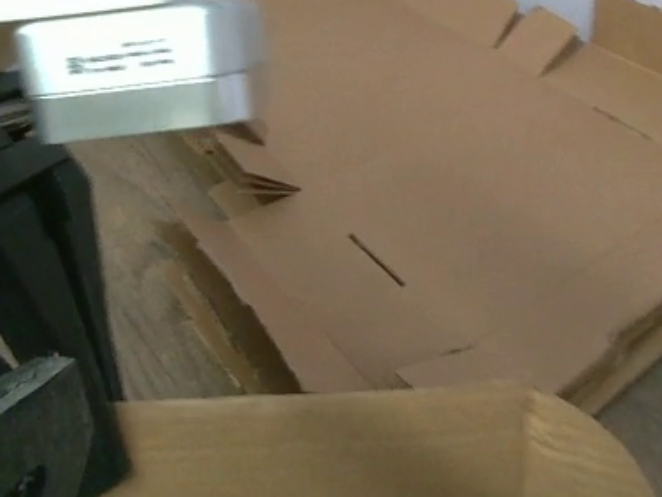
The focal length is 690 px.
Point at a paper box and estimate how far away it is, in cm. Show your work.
Position in the image: (474, 478)
Edge pixels: (130, 480), (643, 480)
Size in the image = 643 - 130 = 513 px
Physical size: about 13.0 cm
Distance from the camera = focal length * physical size / size in the image = 690 * 13.0 / 513 = 17.5 cm
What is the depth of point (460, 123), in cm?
57.3
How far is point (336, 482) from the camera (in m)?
0.18
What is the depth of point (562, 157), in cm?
53.5
